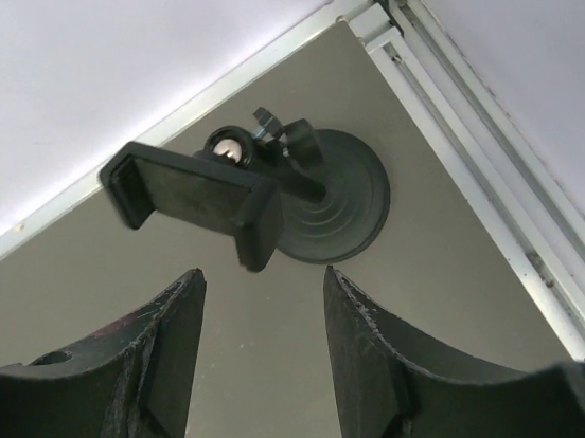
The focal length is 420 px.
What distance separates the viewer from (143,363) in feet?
0.24

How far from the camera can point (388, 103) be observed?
1.151 feet

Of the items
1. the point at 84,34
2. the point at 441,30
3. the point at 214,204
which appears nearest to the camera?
the point at 214,204

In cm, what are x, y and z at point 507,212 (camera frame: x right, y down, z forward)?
(16.0, -0.5, 31.5)

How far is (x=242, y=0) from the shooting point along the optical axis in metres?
0.34

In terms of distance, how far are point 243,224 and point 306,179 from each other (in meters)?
0.15

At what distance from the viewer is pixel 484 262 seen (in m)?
0.31

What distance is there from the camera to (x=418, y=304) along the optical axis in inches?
12.71

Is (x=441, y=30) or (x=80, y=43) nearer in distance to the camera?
(x=80, y=43)

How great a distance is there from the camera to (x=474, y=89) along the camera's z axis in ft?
1.09

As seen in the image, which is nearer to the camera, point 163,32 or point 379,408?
point 379,408

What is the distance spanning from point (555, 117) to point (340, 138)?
0.15m

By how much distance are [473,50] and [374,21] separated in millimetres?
95

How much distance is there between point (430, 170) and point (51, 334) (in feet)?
1.32

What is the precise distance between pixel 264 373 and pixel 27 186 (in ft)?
1.00

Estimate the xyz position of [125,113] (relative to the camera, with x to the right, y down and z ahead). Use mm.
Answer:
(-159, -101, 389)

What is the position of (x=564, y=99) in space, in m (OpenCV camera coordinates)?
(0.156, -0.068, 0.243)

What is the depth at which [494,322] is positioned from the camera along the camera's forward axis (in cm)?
30.6

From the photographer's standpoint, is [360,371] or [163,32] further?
[163,32]

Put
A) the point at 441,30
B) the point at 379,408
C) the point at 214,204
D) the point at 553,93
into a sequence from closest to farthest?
the point at 379,408 → the point at 214,204 → the point at 553,93 → the point at 441,30

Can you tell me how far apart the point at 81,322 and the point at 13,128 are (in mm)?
196

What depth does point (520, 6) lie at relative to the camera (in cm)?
23.3

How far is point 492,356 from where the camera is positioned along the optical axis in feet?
1.00
